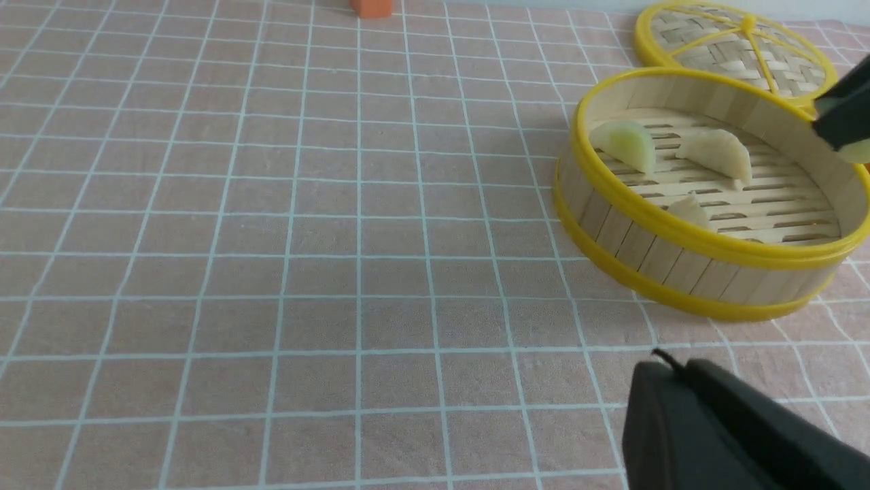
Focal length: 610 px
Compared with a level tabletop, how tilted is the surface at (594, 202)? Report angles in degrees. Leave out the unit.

90

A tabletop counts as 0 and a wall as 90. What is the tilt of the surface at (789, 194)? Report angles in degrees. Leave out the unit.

1

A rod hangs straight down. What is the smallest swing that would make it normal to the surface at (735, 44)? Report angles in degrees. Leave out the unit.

10

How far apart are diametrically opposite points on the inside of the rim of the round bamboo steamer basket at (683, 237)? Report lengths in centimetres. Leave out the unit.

21.0

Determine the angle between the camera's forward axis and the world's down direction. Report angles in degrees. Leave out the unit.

44

